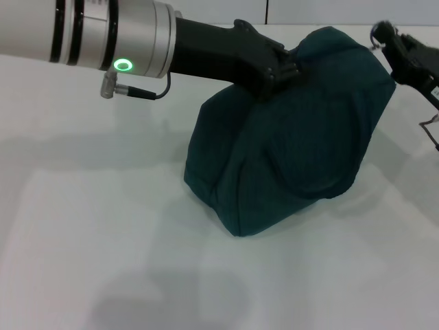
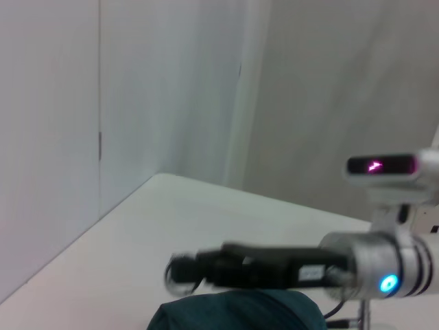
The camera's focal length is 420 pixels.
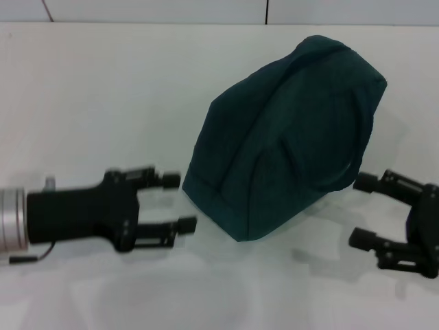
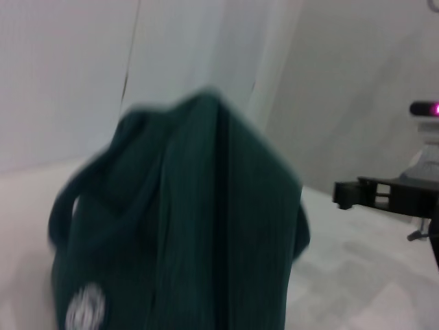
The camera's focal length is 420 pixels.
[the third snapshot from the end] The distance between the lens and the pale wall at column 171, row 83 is 30 inches.
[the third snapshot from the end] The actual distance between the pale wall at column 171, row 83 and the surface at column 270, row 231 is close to 12 inches.
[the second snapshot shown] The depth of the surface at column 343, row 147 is 58 inches.
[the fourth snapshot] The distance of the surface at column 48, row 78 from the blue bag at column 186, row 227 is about 15 inches.
